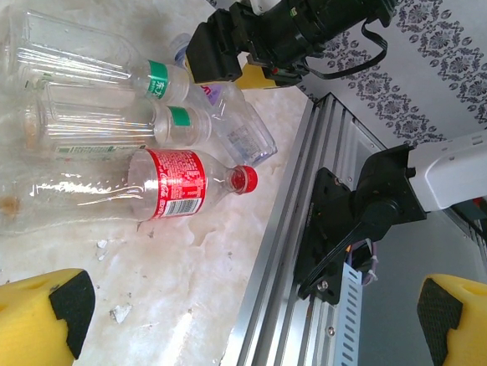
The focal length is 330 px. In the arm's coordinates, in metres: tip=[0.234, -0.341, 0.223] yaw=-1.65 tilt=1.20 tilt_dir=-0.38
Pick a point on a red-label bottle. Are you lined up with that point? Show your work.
Red-label bottle: pixel (159, 183)
Going straight down, the gripper lands at: (72, 357)
Offset right in the image: about 0.014 m
Offset up in the image: about 0.116 m
Image right, in the arm's axes = (cos(yaw), sin(yaw)) = (cos(-1.65), sin(-1.65)) = (-0.079, -0.997)
Image up, in the arm's axes = (-sin(yaw), cos(yaw)) = (0.997, -0.079)
Move = offset right * image right + offset up * image up = 0.014 * (-0.079, -0.997) + 0.116 * (0.997, -0.079) = (0.115, -0.023) m
New position = tip + move = (0.234, -0.341) + (0.115, -0.023) = (0.349, -0.364) m
Length of the move = sqrt(0.115^2 + (-0.023)^2) = 0.117 m
Lined up (within 0.02 m)? 0.117 >= 0.02, so no
